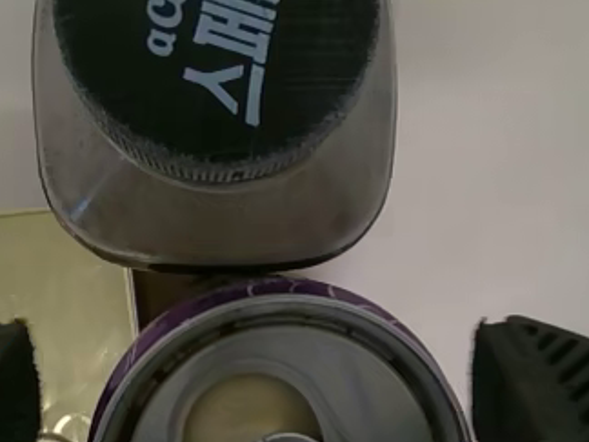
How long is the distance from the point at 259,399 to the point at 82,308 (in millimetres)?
106

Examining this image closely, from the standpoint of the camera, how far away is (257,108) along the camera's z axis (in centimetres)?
8.5

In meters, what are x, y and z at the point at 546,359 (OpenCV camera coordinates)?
(0.036, 0.020, 0.099)

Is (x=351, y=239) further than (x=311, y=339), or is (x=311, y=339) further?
(x=351, y=239)

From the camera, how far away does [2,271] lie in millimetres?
191

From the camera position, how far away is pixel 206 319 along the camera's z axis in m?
0.100

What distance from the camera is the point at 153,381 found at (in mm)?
99

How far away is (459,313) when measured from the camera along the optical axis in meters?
0.254

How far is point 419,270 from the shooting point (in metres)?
0.253

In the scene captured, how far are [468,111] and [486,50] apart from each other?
0.023 m

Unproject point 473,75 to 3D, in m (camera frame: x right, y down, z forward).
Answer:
(0.063, -0.051, 0.258)

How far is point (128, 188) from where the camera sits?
113 millimetres

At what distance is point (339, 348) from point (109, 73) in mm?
47

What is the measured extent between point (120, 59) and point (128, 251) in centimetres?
4.9

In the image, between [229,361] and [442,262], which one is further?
[442,262]

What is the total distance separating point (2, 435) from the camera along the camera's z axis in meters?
0.100

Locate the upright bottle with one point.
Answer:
(215, 42)

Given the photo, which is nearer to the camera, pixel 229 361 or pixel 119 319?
pixel 229 361

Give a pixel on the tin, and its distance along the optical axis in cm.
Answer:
(44, 331), 19.2 cm
